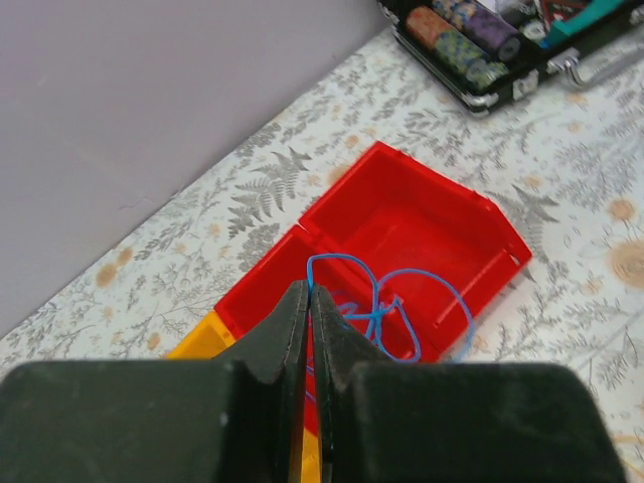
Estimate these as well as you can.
Q: In this picture, how far from the camera is point column 216, row 118?
A: 0.567m
Q: In this picture, how far from the camera is point column 638, row 203?
A: 0.359m
Q: In this picture, how far from the camera is point column 330, row 304?
A: 0.117m
Q: In this picture, how far from the camera is point column 453, row 149?
A: 0.460m
Q: In this picture, how far from the camera is point column 135, row 141?
A: 0.526m
Q: In this picture, how far from the camera is point column 611, row 275?
A: 0.342m
